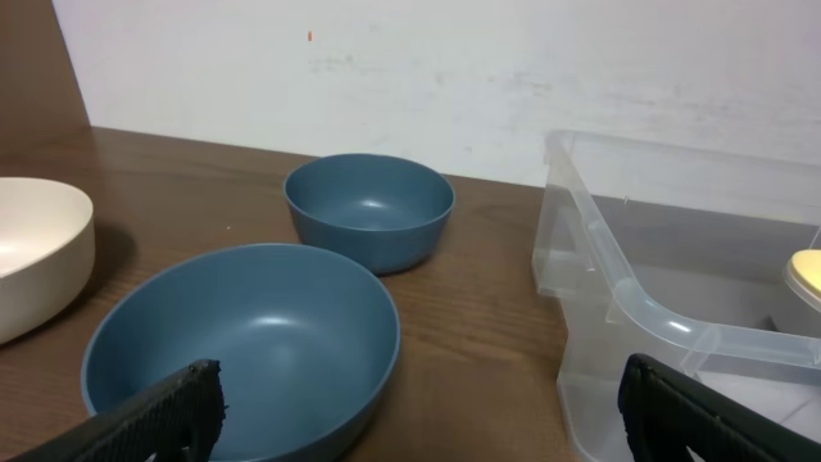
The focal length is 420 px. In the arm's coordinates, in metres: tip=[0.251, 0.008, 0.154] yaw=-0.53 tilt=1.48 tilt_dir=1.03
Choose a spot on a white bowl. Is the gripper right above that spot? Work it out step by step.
White bowl: at (46, 209)
Going straight down, the gripper lands: below the image
Gap right in the image ~ -0.294 m
Gap up in the image ~ 0.243 m
Image right, in the arm's axes = (cos(yaw), sin(yaw)) = (cos(-0.53), sin(-0.53)) = (0.863, -0.506)
Image up, in the arm's axes = (-sin(yaw), cos(yaw)) = (0.506, 0.863)
Move = gap right * image right + gap up * image up = -0.294 * (0.863, -0.506) + 0.243 * (0.506, 0.863) = (-0.131, 0.358) m
New position = tip + move = (0.251, 0.008) + (-0.131, 0.358) = (0.120, 0.366) m
Length of the move = sqrt((-0.131)**2 + 0.358**2) = 0.381 m
Lined up (within 0.02 m)? 0.381 >= 0.02, so no
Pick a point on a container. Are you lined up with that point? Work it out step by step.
Container: at (676, 225)
Going straight down, the gripper lands: below the image
Gap right in the image ~ 0.283 m
Gap up in the image ~ 0.299 m
Image right, in the arm's axes = (cos(yaw), sin(yaw)) = (cos(-0.53), sin(-0.53)) = (0.863, -0.506)
Image up, in the arm's axes = (-sin(yaw), cos(yaw)) = (0.506, 0.863)
Move = gap right * image right + gap up * image up = 0.283 * (0.863, -0.506) + 0.299 * (0.506, 0.863) = (0.396, 0.115) m
New position = tip + move = (0.251, 0.008) + (0.396, 0.115) = (0.647, 0.123) m
Length of the move = sqrt(0.396**2 + 0.115**2) = 0.412 m
Lined up (within 0.02 m)? 0.412 >= 0.02, so no
